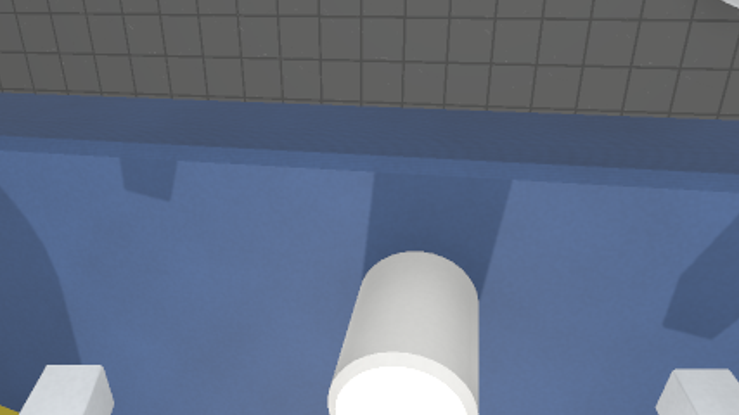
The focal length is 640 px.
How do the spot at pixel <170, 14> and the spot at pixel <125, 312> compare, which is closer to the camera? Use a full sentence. Between the spot at pixel <170, 14> and the spot at pixel <125, 312>, the lens is nearest to the spot at pixel <125, 312>.
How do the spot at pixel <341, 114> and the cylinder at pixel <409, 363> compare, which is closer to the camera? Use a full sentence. Between the spot at pixel <341, 114> and the cylinder at pixel <409, 363>, the lens is nearest to the cylinder at pixel <409, 363>.
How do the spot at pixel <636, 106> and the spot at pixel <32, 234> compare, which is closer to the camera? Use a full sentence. Between the spot at pixel <636, 106> and the spot at pixel <32, 234>, the lens is nearest to the spot at pixel <32, 234>.
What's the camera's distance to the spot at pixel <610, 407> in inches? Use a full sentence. The distance from the camera to the spot at pixel <610, 407> is 4.4 inches.
